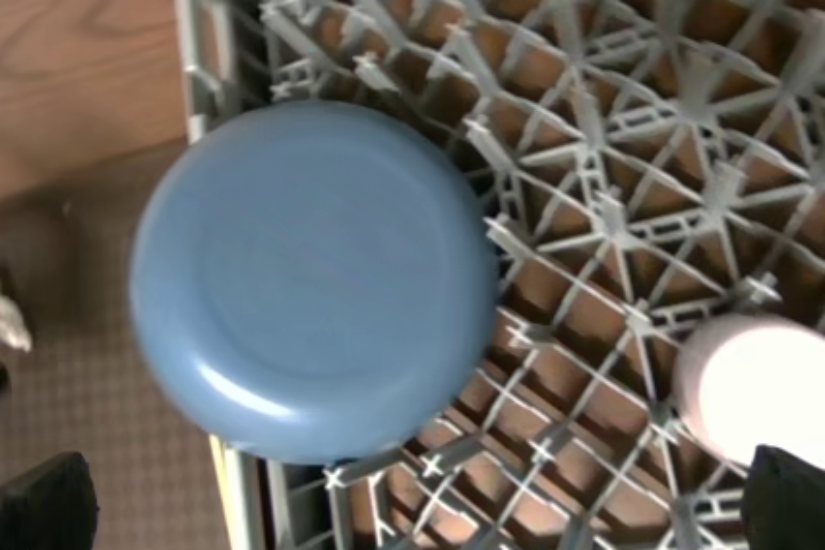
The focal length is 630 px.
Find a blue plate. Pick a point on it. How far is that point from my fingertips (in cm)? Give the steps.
Where the fingertips would meet: pixel (422, 504), depth ≈ 9.5 cm
Blue plate: pixel (310, 277), depth ≈ 30.1 cm
Forward = object depth − fingertip depth = 30.1 − 9.5 = 20.6 cm
Right of the fingertips ≈ -5.4 cm
Down from the fingertips ≈ -3.3 cm
Total distance = √(forward² + right² + down²) = √(20.6² + (-5.4)² + (-3.3)²) = 21.6 cm
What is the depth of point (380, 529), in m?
0.384
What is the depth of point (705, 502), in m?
0.331
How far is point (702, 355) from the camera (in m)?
0.271
